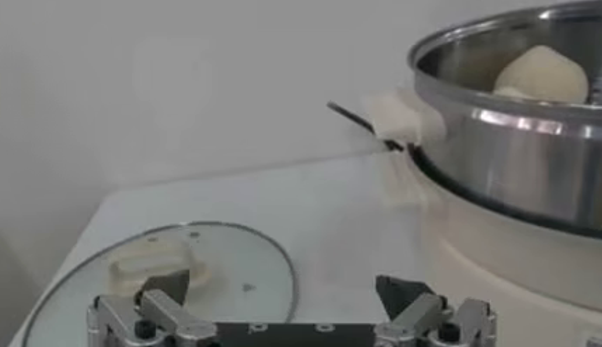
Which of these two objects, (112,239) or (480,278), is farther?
(112,239)

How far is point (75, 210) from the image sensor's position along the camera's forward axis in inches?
28.66

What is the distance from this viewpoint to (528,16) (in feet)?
1.47

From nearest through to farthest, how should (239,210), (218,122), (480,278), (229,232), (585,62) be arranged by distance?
(480,278) < (585,62) < (229,232) < (239,210) < (218,122)

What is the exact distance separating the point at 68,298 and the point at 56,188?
27.3 centimetres

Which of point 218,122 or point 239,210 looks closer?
point 239,210

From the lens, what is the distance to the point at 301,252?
1.754 feet

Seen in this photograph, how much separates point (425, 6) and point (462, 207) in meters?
0.41

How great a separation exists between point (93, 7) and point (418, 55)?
1.444 ft

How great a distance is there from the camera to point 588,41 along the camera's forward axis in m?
0.45

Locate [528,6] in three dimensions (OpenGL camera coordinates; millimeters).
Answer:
(302, 223, -641)

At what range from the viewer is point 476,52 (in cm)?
44.0

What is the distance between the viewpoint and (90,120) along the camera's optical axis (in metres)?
0.66

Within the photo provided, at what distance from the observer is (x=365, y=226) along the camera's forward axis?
566 mm

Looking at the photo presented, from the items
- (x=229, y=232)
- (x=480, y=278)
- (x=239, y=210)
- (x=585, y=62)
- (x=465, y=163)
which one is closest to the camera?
(x=465, y=163)

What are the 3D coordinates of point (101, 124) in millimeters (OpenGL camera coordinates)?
(-298, 73, -665)

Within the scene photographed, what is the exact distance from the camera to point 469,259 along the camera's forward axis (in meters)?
0.34

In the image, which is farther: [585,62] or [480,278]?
[585,62]

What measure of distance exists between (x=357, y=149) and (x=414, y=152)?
1.200 ft

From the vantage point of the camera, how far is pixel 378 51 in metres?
0.65

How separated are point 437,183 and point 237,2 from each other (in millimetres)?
403

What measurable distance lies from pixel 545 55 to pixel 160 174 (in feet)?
1.76

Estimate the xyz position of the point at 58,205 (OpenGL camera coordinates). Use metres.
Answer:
(-0.397, -0.053, -0.721)
